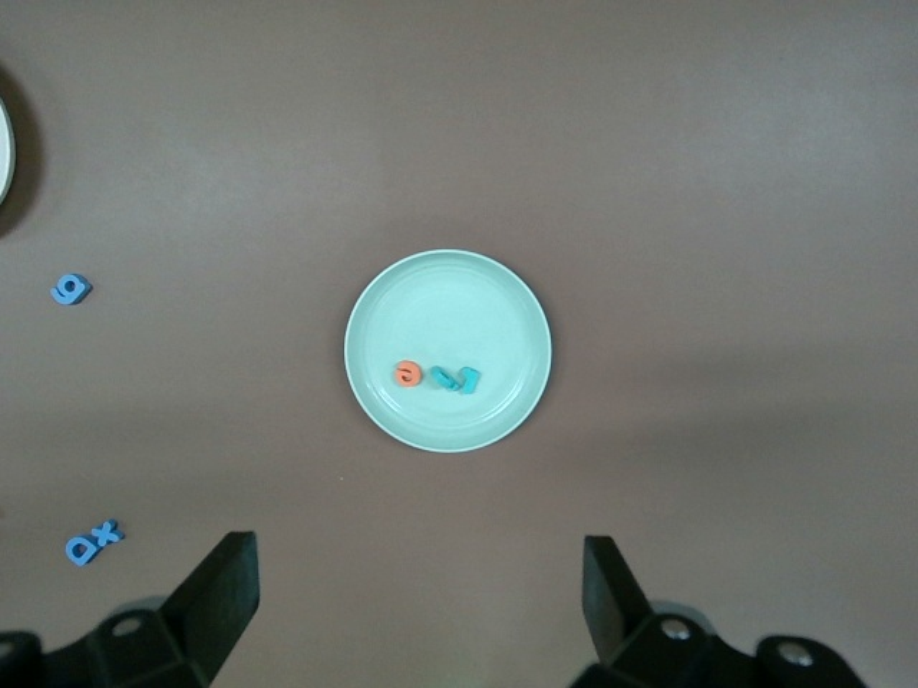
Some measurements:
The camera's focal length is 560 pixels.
Before grasping the blue plate @ [453, 311], what lateral and vertical alignment move is needed in inches? right 0.2 inches; up 1.9 inches
Where along the depth axis is the blue plate @ [453, 311], counting from the camera in inches? 21.5 inches
